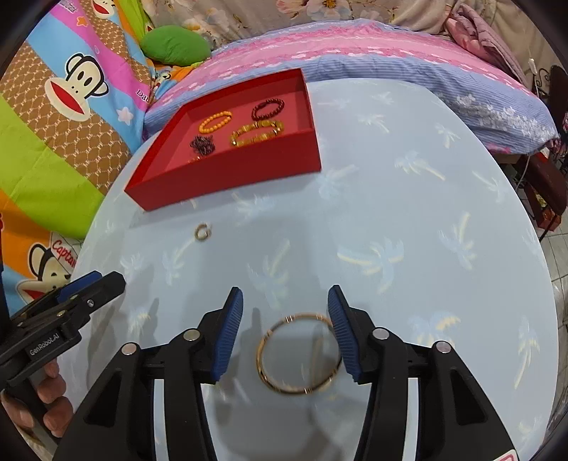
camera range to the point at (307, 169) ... 0.21 m
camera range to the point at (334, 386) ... 0.12 m
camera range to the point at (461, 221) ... 0.15 m
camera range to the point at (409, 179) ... 0.18 m
